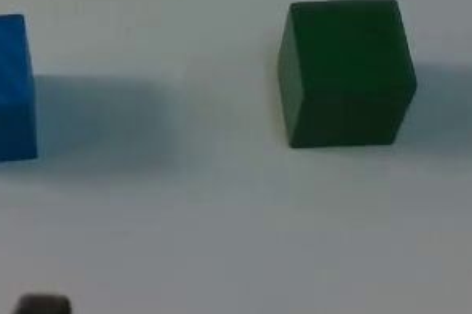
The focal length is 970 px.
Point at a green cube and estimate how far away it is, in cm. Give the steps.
Pixel: (348, 74)
Opposite edges: (344, 1), (349, 146)
Size in the image = sqrt((349 - 344)^2 + (146 - 1)^2) = 145 px
Real size: about 6.7 cm
Depth = focal length * real size / size in the image = 970 * 6.7 / 145 = 44.8 cm
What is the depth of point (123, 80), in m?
0.480
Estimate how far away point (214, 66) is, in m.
0.483
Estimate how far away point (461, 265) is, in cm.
42.1
